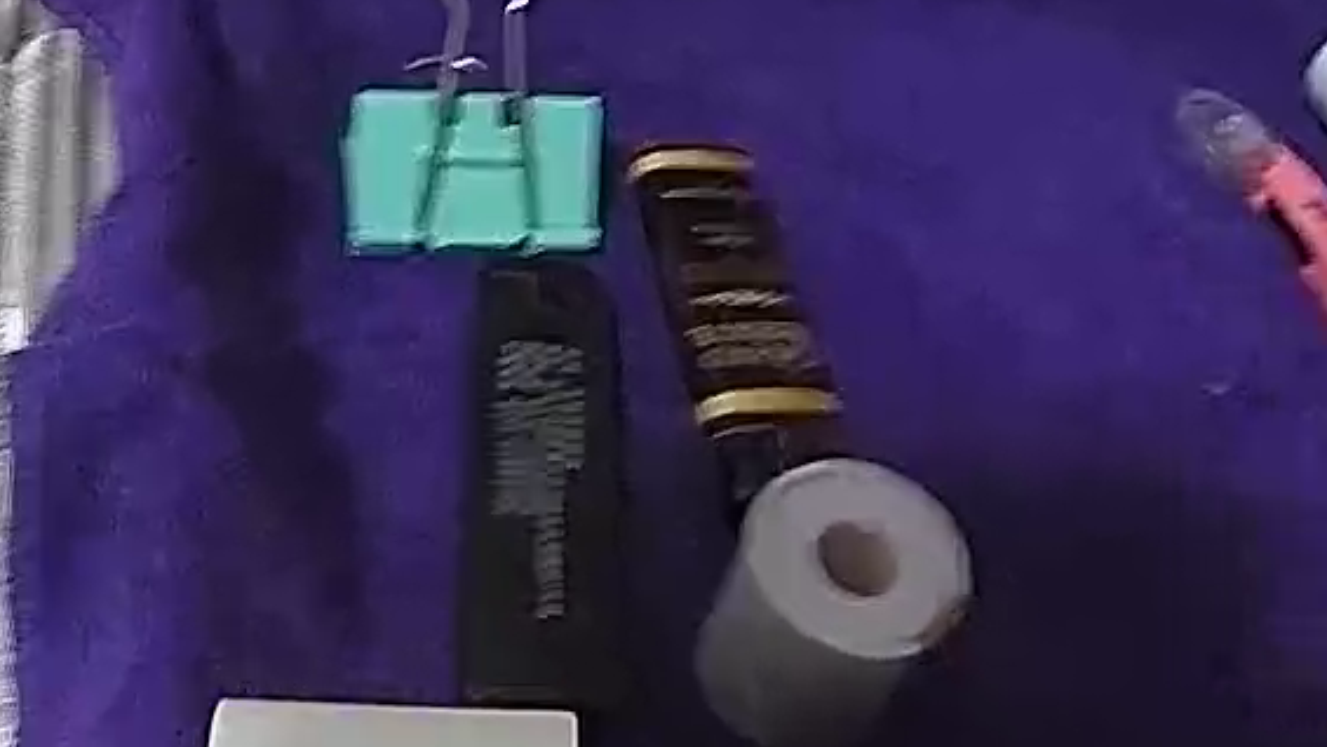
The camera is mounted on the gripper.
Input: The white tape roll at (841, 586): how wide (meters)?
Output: 0.027
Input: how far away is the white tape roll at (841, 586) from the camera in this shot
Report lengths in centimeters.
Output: 19.1
